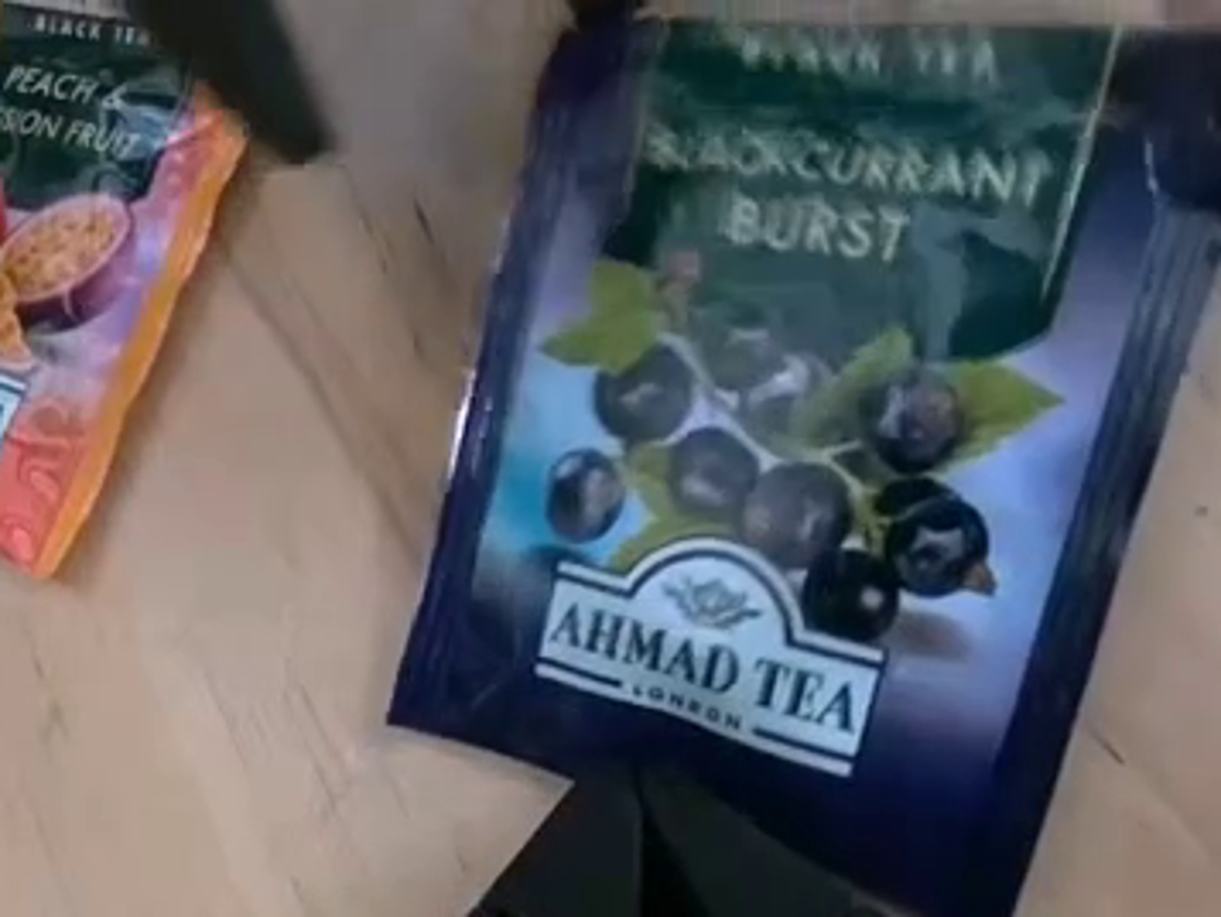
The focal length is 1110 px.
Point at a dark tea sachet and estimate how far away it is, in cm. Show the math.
Pixel: (870, 227)
Endpoints: (495, 287), (1141, 491)
Apparent size = √((1141 - 495)² + (491 - 287)²) = 677 px
True size ≈ 6.2 cm
Distance from the camera = focal length · true size / apparent size = 1110 · 6.2 / 677 = 10.2 cm
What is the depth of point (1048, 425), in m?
0.090
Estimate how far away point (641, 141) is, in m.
0.107
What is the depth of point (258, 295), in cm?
13.2
